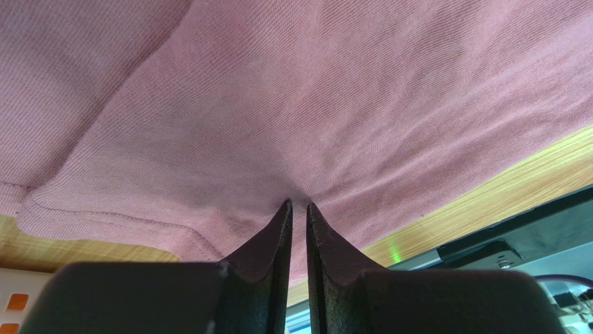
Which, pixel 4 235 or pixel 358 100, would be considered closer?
pixel 358 100

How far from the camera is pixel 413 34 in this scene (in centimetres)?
8.6

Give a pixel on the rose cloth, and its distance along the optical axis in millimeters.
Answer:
(292,125), 106 millimeters

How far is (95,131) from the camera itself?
9.1 cm

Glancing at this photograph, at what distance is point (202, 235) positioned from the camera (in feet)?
0.500

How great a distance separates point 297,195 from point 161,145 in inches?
2.53

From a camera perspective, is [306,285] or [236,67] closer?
[236,67]

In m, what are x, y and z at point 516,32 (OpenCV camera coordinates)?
(0.066, -0.042, 0.091)

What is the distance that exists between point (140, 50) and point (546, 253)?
38.0cm

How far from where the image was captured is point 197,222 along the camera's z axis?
145 millimetres

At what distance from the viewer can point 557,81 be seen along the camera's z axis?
10.9 cm

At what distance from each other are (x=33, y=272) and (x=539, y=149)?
263 mm

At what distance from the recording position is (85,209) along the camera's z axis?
116 mm

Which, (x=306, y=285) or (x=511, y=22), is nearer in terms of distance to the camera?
(x=511, y=22)

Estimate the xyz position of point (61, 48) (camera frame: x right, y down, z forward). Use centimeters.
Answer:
(-5.9, -3.0, 7.4)

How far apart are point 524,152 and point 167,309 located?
0.164 meters

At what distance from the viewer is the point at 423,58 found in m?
0.092

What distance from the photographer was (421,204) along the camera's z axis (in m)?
0.163
